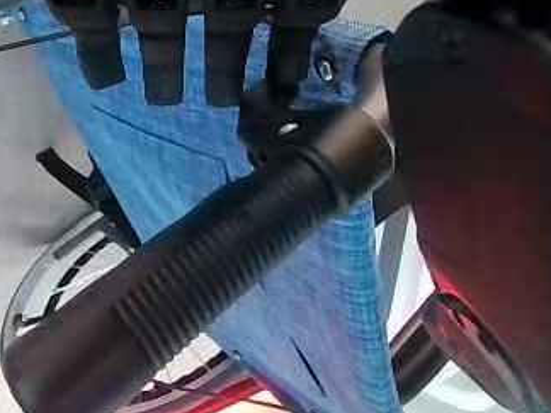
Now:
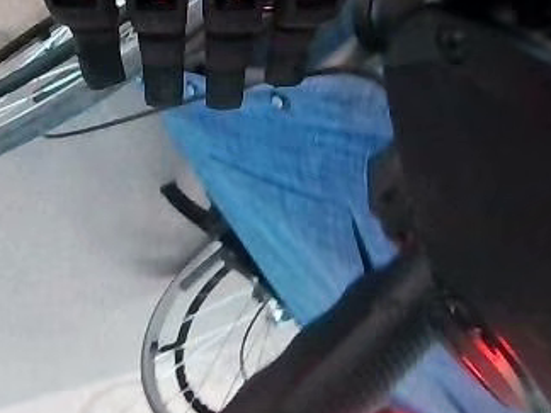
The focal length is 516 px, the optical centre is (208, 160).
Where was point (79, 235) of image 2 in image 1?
out of view
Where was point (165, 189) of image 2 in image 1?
[42, 156]
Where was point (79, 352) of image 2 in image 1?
out of view
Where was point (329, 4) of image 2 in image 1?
on the gripper
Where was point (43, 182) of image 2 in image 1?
out of view
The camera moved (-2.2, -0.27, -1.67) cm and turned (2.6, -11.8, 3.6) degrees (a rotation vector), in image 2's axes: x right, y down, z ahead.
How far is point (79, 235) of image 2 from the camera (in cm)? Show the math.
Match in image 1: out of view, so can't triangulate
Depth: about 92.7 cm
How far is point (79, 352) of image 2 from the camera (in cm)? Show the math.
Match in image 1: out of view, so can't triangulate
Depth: about 94.9 cm
